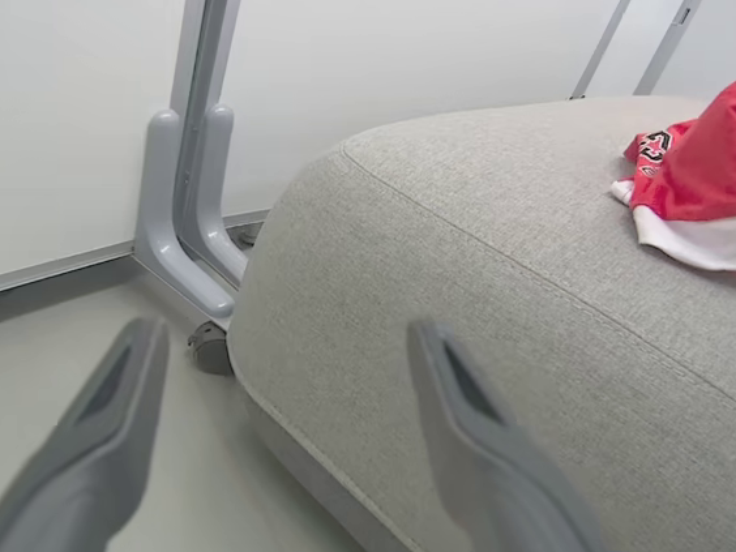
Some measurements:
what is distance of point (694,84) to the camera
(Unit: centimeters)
143.9 centimeters
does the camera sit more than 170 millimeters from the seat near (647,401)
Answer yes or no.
yes
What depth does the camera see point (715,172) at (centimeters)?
38.7 centimeters
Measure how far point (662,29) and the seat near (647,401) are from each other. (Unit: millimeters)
1367 millimeters
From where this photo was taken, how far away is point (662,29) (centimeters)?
146.8 centimeters
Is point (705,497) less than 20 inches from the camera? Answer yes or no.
yes
